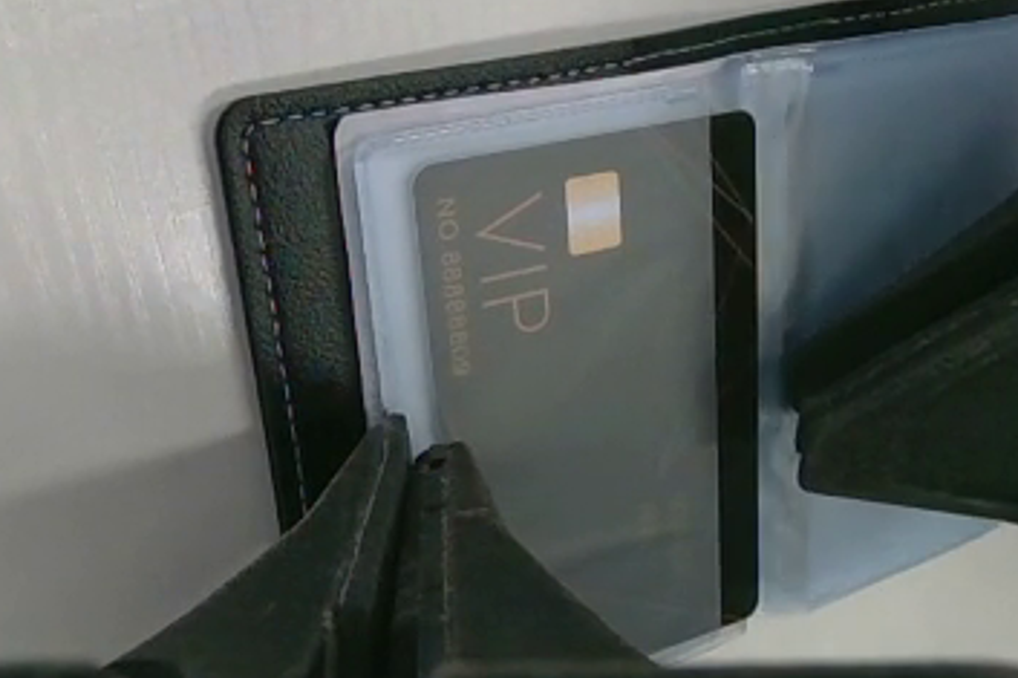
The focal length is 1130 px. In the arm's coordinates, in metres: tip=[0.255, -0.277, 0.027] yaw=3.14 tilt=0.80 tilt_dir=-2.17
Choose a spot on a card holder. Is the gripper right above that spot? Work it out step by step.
Card holder: pixel (275, 139)
Going straight down, the gripper lands at: (382, 440)
Error right in the image ~ -0.015 m
Error up in the image ~ 0.043 m
Image right, in the arm's axes = (cos(yaw), sin(yaw)) = (cos(3.14), sin(3.14)) = (-1.000, 0.002)
Image up, in the arm's axes = (-sin(yaw), cos(yaw)) = (-0.002, -1.000)
Move = error right * image right + error up * image up = -0.015 * (-1.000, 0.002) + 0.043 * (-0.002, -1.000) = (0.015, -0.043) m
Goal = tip + move = (0.255, -0.277) + (0.015, -0.043) = (0.270, -0.320) m
Distance to move = sqrt(0.015**2 + (-0.043)**2) = 0.046 m
Lined up (within 0.02 m)? 0.046 >= 0.02, so no
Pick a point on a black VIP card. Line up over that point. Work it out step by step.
Black VIP card: pixel (589, 269)
Going straight down, the gripper lands at: (382, 440)
Error right in the image ~ 0.027 m
Error up in the image ~ 0.024 m
Image right, in the arm's axes = (cos(yaw), sin(yaw)) = (cos(3.14), sin(3.14)) = (-1.000, 0.002)
Image up, in the arm's axes = (-sin(yaw), cos(yaw)) = (-0.002, -1.000)
Move = error right * image right + error up * image up = 0.027 * (-1.000, 0.002) + 0.024 * (-0.002, -1.000) = (-0.027, -0.024) m
Goal = tip + move = (0.255, -0.277) + (-0.027, -0.024) = (0.228, -0.301) m
Distance to move = sqrt((-0.027)**2 + (-0.024)**2) = 0.036 m
Lined up to begin with (within 0.02 m)? 0.036 >= 0.02, so no
